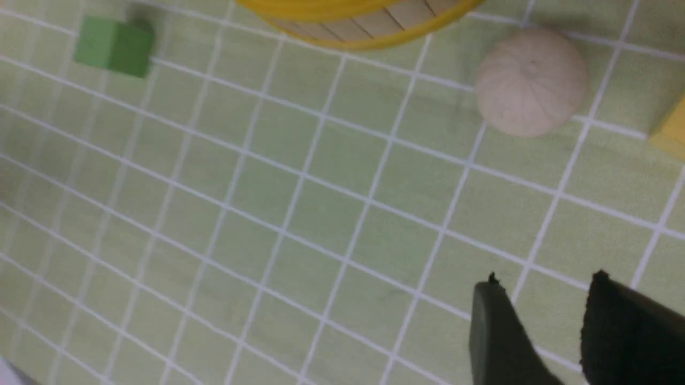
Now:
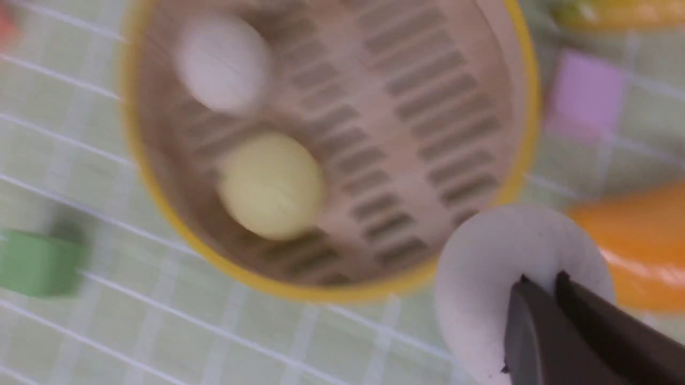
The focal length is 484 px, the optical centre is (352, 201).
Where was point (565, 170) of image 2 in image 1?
out of view
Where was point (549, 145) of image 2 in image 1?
out of view
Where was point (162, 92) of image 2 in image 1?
out of view
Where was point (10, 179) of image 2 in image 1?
out of view
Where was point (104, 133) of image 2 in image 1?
out of view
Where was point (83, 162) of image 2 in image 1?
out of view
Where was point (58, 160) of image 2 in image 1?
out of view
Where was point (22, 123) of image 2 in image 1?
out of view
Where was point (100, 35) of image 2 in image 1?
out of view
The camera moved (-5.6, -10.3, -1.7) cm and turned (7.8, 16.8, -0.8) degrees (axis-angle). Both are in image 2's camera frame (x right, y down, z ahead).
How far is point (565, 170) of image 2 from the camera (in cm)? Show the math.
In image 1: out of view, so can't triangulate
Depth by eye ≈ 29.8 cm
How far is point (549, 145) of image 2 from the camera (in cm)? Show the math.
In image 1: out of view, so can't triangulate
Depth by eye ≈ 30.0 cm
